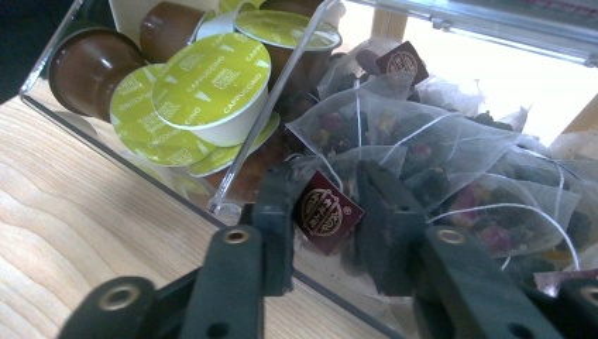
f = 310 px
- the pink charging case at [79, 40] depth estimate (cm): Not found
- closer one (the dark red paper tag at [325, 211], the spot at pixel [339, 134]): dark red paper tag at [325, 211]
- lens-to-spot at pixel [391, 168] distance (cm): 12
